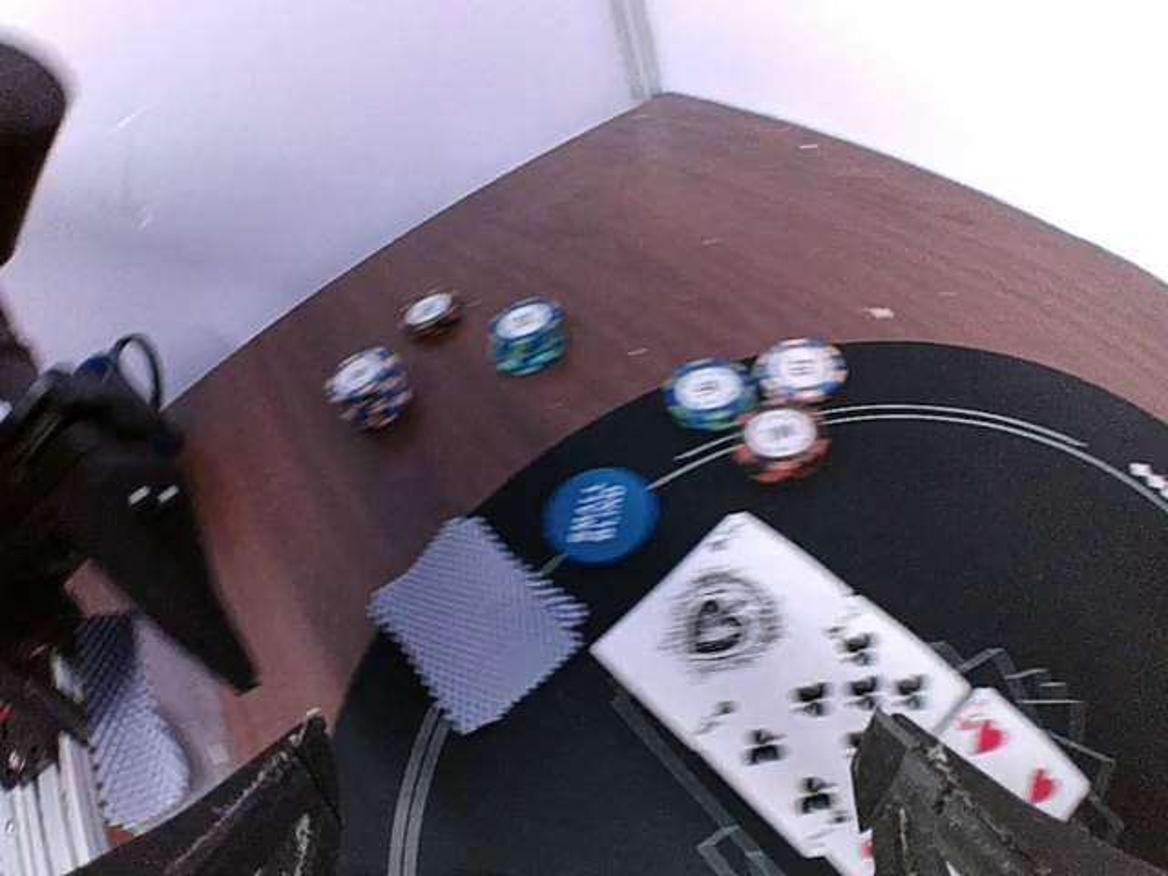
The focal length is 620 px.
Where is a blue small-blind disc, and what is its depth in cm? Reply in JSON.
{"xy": [603, 511], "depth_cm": 27.5}
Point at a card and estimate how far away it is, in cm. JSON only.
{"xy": [991, 734], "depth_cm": 17.6}
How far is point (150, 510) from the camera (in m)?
0.152
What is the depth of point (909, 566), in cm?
22.7
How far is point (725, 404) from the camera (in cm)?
29.0
